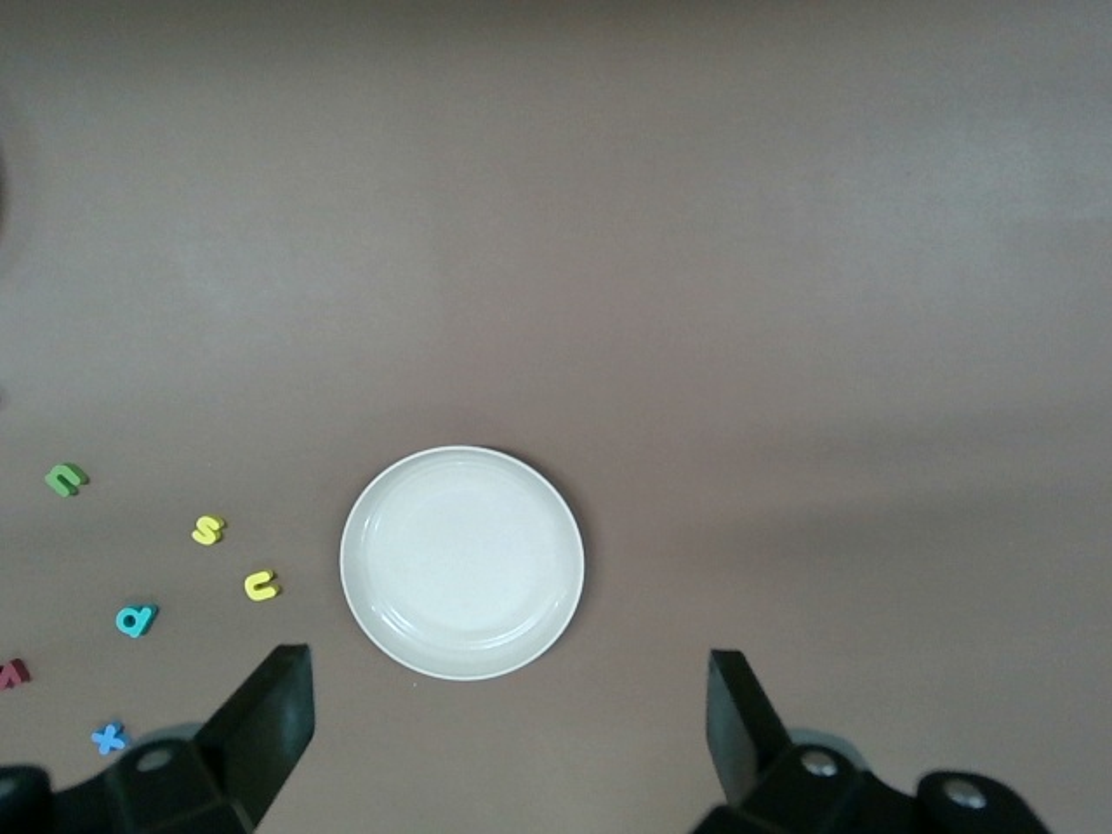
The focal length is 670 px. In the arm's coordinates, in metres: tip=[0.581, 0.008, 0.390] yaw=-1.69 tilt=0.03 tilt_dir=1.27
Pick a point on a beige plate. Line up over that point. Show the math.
Beige plate: pixel (461, 562)
Where the gripper would land: (556, 440)
Offset right in the picture ≈ -0.080 m
Offset up in the picture ≈ -0.102 m
Picture right, in the arm's axes = (cos(yaw), sin(yaw)) = (cos(-1.69), sin(-1.69)) = (-0.119, -0.993)
Picture up, in the arm's axes = (-sin(yaw), cos(yaw)) = (0.993, -0.119)
Move = offset right × picture right + offset up × picture up = -0.080 × (-0.119, -0.993) + (-0.102) × (0.993, -0.119) = (-0.092, 0.092) m
Target = tip + move = (0.581, 0.008) + (-0.092, 0.092) = (0.489, 0.100) m
Distance to move = √((-0.092)² + 0.092²) = 0.130 m
Lined up already (within 0.02 m)? 0.130 ≥ 0.02, so no
